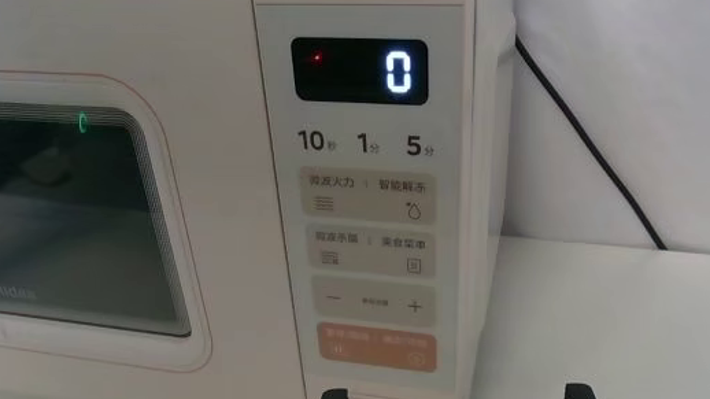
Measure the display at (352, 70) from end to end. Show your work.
Real span ≈ 5.1 cm
Edge pixels: (294, 68), (427, 73)
Span in the image = sqrt((427 - 294)^2 + (73 - 68)^2) = 133 px
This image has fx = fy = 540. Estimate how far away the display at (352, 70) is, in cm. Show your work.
Depth = focal length * real span / span in the image = 540 * 5.1 / 133 = 20.7 cm
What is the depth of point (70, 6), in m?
0.211
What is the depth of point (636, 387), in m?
0.362
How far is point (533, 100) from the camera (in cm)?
48.7
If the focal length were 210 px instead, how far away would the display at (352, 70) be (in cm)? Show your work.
Depth = focal length * real span / span in the image = 210 * 5.1 / 133 = 8.1 cm
